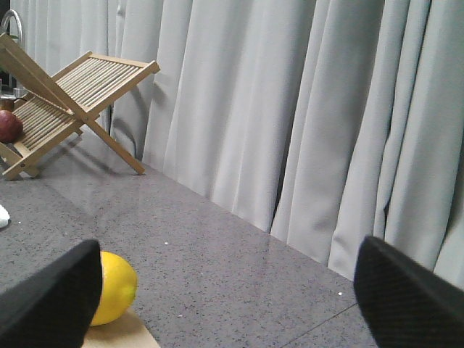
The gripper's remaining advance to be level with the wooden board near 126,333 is 15.9 cm.
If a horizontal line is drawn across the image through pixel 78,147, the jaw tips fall below it.
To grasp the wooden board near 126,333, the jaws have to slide left.
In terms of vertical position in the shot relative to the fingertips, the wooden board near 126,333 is further down.
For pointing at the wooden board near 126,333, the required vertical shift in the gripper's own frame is down.
